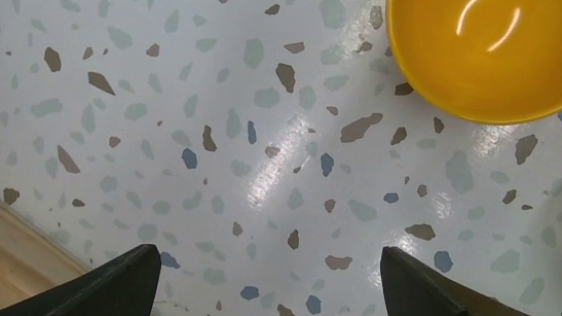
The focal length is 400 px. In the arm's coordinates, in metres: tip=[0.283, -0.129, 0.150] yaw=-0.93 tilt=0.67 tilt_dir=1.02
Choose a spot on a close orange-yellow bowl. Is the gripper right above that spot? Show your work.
Close orange-yellow bowl: pixel (500, 21)
Going straight down, the gripper lands at: (332, 178)
Gap right in the image ~ 0.094 m
Gap up in the image ~ 0.098 m
Image right, in the arm's axes = (cos(yaw), sin(yaw)) = (cos(-0.93), sin(-0.93)) = (0.598, -0.802)
Image up, in the arm's axes = (-sin(yaw), cos(yaw)) = (0.802, 0.598)
Move = gap right * image right + gap up * image up = 0.094 * (0.598, -0.802) + 0.098 * (0.802, 0.598) = (0.135, -0.017) m
Goal = tip + move = (0.283, -0.129) + (0.135, -0.017) = (0.418, -0.146) m
Distance to move = sqrt(0.135**2 + (-0.017)**2) = 0.136 m
Lined up (within 0.02 m)? 0.136 >= 0.02, so no
